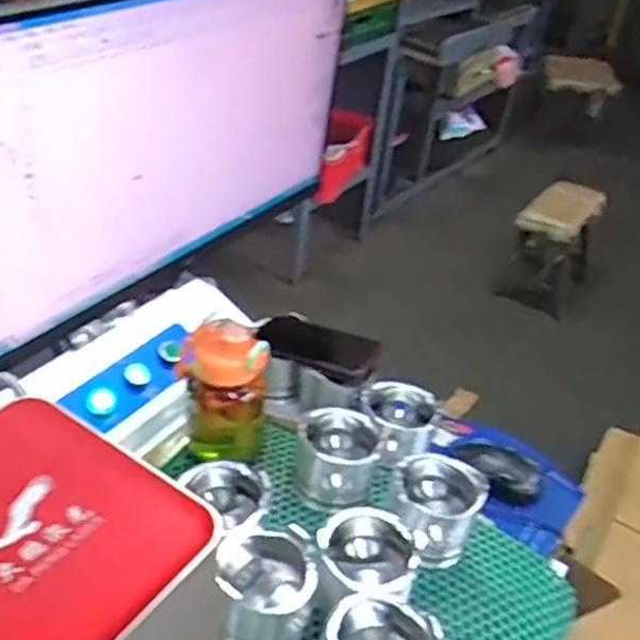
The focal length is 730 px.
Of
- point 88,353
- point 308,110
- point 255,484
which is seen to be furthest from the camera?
point 88,353

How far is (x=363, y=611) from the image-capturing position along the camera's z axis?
632mm

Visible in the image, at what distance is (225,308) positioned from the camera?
1.03 metres

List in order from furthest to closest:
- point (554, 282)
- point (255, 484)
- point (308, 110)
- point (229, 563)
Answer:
point (554, 282)
point (308, 110)
point (255, 484)
point (229, 563)

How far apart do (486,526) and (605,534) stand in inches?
37.45

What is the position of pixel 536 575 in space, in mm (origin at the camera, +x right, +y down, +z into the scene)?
(231, 273, 782)

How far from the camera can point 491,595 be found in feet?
2.43

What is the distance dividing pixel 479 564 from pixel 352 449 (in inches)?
7.06

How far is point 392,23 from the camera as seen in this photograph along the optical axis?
7.308ft

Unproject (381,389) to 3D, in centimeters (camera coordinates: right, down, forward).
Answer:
(7.6, 8.7, 90.9)

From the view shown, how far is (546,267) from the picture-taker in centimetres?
265.0

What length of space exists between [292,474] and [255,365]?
154 millimetres

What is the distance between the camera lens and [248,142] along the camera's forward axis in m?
0.76

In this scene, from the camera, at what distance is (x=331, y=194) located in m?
2.41

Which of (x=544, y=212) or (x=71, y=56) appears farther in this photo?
(x=544, y=212)

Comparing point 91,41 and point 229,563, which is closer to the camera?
point 91,41

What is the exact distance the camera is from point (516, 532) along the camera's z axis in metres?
0.83

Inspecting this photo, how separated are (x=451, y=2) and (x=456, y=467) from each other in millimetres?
2185

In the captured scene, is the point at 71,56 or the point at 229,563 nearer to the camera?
the point at 71,56

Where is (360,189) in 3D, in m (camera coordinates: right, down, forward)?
(0.144, -0.473, 2.645)

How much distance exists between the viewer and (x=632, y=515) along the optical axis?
1.63m

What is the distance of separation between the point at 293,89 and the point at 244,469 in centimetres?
40.3

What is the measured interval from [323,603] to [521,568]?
0.756 feet
